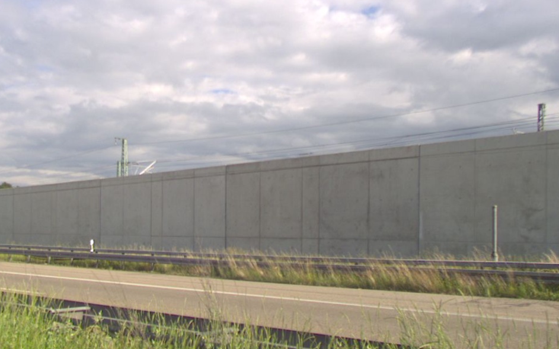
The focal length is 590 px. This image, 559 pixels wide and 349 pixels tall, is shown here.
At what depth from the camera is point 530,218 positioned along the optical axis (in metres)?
23.0

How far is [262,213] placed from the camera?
2932 centimetres

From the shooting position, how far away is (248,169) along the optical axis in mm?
30000

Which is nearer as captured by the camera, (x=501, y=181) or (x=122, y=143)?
(x=501, y=181)

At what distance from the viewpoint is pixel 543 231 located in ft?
74.7

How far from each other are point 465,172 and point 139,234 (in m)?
18.4

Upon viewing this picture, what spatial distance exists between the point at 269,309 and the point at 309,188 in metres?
16.1

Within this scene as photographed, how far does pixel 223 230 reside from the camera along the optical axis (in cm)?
3050

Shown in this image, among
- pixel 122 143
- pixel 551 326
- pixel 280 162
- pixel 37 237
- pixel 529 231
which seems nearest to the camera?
pixel 551 326

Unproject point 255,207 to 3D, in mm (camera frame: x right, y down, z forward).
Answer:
(-1236, 1614, 29589)

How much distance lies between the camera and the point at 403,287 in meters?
18.7

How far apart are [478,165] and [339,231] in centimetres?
626

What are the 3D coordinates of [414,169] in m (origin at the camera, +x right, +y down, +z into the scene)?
(5.41, -0.14, 25.54)

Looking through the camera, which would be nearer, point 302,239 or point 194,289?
point 194,289

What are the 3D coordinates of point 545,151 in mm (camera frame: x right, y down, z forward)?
(9319, -734, 23017)

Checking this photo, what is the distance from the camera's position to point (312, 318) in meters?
11.1

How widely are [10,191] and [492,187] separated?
3297 centimetres

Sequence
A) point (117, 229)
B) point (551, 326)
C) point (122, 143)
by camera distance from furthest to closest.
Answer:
point (122, 143) > point (117, 229) > point (551, 326)

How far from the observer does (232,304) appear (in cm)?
1306

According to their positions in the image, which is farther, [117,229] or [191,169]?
[117,229]

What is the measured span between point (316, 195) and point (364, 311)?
1552cm

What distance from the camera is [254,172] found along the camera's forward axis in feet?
97.9

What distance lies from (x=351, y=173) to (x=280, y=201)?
3.83m
